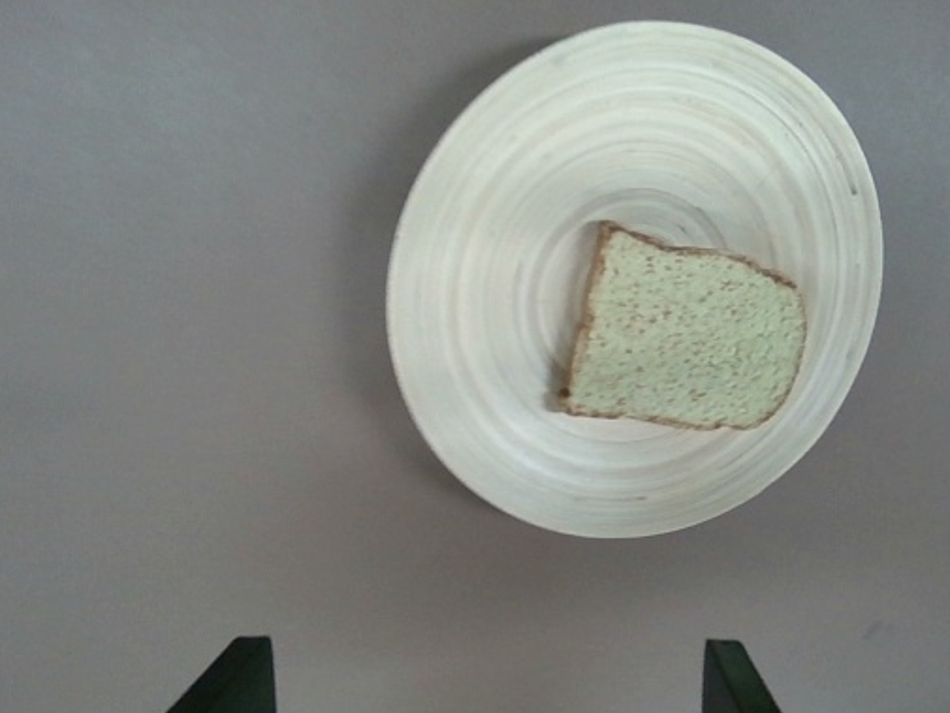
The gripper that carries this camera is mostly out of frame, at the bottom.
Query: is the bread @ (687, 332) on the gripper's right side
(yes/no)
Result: yes
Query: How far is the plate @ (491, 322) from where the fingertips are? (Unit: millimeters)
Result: Close to 295 mm.
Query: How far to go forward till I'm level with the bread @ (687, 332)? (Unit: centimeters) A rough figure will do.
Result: Close to 29 cm.
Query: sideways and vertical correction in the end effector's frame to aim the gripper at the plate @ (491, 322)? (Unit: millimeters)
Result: It's 16 mm to the left and 88 mm up.
